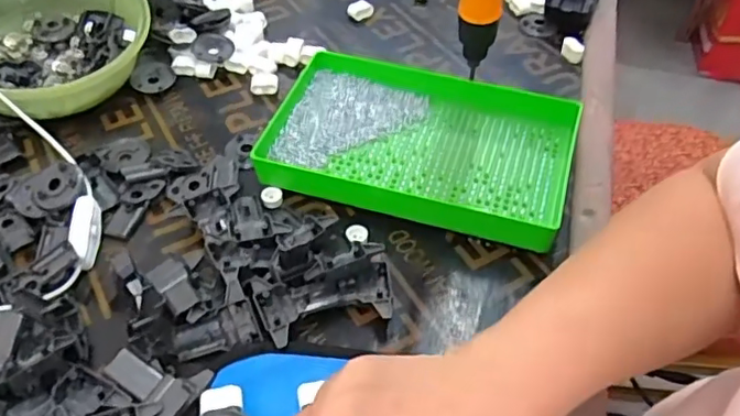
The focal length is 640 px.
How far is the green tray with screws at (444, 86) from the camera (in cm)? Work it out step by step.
Edge pixels: (277, 109), (567, 182)
Physical span ≈ 25.2 cm
Span in the image = √((567 − 277)² + (182 − 109)²) = 299 px
Distance from the camera = focal length × physical span / span in the image = 640 × 25.2 / 299 = 53.9 cm
